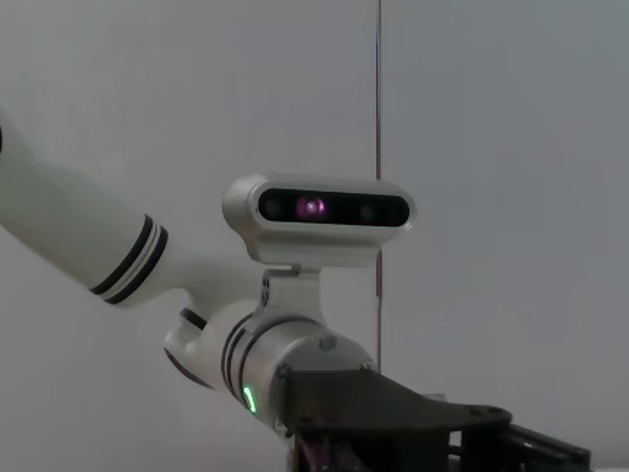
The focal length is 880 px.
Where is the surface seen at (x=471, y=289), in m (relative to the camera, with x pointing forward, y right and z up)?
(0.783, 0.140, -0.048)

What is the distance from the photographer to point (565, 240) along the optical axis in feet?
2.557

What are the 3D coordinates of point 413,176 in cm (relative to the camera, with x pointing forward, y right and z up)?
(77.1, 8.7, 5.2)

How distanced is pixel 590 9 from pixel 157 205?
41.1cm

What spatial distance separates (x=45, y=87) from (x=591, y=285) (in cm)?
50.8

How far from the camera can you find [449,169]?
771 mm

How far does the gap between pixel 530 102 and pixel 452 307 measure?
192mm

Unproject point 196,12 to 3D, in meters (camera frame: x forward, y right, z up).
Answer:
(0.756, -0.101, 0.192)

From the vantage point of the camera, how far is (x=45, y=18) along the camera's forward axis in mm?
757

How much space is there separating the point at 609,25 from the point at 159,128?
1.308ft

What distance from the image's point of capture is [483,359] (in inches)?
31.09

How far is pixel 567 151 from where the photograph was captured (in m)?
0.772

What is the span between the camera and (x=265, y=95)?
0.763m

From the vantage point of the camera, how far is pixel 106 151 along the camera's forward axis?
76.9 cm

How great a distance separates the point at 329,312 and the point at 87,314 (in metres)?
0.214

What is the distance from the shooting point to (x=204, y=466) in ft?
2.615

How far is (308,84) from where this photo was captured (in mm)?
762

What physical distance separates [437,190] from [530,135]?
0.094 m
